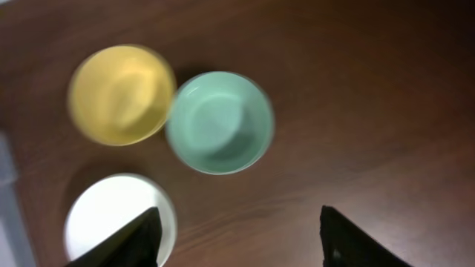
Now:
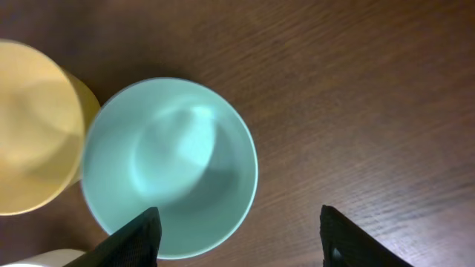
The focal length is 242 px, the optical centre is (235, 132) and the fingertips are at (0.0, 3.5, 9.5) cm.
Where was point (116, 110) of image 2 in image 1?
[192, 87]
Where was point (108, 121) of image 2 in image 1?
[186, 94]
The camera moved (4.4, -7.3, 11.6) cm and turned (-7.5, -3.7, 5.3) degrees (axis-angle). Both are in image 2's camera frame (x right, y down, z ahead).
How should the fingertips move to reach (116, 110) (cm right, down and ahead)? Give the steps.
Match in image 1: (192, 87)
Lens distortion: small
Corrected for the turn = (192, 87) rotated by (7.5, 3.7, -5.3) degrees = (201, 57)
Parallax in x = 201 - 116 = 85 px
Pixels from centre = 201 - 235 = -34 px
Depth = (focal length * move right - pixels from centre * move ahead) / parallax = (242 * 4.4 - (-34) * 11.6) / 85 = (1064.8 - (-394.4)) / 85 = 1459.2 / 85 = 17.2 cm
Right of the camera = (x - centre x) * depth / focal length = (116 - 235) * 17.2 / 242 = -8.5 cm
Down from the camera = (y - centre y) * depth / focal length = (110 - 132) * 17.2 / 242 = -1.6 cm
From the fingertips = (right, down, depth) - fingertips = (-8.5, -1.6, 17.2) - (0.0, 3.5, 9.5) = (-8.5, -5.1, 7.7) cm
Between the fingers? no
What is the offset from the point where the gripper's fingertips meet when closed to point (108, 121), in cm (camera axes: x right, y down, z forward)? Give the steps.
Match in image 1: (186, 94)
Lens distortion: small
Corrected for the turn = (186, 94) rotated by (7.5, 3.7, -5.3) degrees = (196, 65)
Parallax in x = 196 - 108 = 88 px
Pixels from centre = 196 - 235 = -39 px
Depth = (focal length * move right - pixels from centre * move ahead) / parallax = (242 * 4.4 - (-39) * 11.6) / 88 = (1064.8 - (-452.4)) / 88 = 1517.2 / 88 = 17.2 cm
Right of the camera = (x - centre x) * depth / focal length = (108 - 235) * 17.2 / 242 = -9.0 cm
Down from the camera = (y - centre y) * depth / focal length = (121 - 132) * 17.2 / 242 = -0.8 cm
From the fingertips = (right, down, depth) - fingertips = (-9.0, -0.8, 17.2) - (0.0, 3.5, 9.5) = (-9.0, -4.3, 7.7) cm
Between the fingers? no
